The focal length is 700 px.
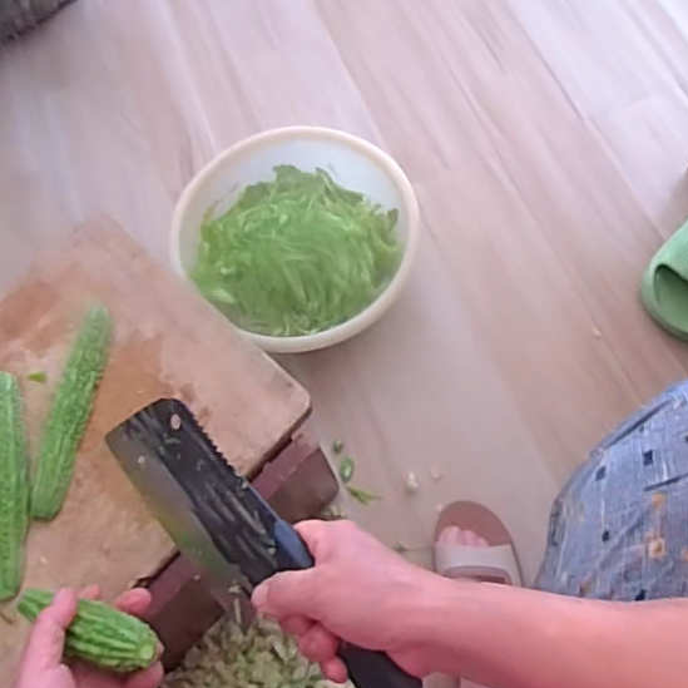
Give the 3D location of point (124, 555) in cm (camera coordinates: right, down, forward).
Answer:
(-17.0, 16.5, 57.8)

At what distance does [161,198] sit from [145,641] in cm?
65.5

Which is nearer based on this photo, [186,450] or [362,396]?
[186,450]

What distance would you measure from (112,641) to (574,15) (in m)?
1.02

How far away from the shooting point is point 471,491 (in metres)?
0.80

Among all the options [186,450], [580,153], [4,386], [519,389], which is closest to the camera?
[186,450]

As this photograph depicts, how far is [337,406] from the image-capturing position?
0.85 metres

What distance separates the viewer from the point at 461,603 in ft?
1.26

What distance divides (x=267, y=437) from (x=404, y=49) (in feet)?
2.20

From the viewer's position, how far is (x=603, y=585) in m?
0.41

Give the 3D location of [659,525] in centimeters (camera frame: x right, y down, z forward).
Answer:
(18.3, 10.3, 39.8)

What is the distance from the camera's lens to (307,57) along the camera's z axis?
3.354ft

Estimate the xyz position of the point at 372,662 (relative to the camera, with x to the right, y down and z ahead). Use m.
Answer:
(0.018, 0.177, 0.404)

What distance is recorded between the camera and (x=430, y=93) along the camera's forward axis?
0.98m

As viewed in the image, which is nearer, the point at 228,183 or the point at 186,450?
the point at 186,450

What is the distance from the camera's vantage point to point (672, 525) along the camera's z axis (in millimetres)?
393

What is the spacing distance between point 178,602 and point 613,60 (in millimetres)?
925

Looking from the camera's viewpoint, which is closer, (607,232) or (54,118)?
(607,232)

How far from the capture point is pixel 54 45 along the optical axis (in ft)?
3.53

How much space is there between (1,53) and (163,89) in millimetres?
267

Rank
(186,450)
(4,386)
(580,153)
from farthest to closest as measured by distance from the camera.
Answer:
(580,153), (4,386), (186,450)

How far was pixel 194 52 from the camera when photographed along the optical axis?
1045 millimetres

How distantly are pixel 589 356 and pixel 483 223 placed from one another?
0.730 ft
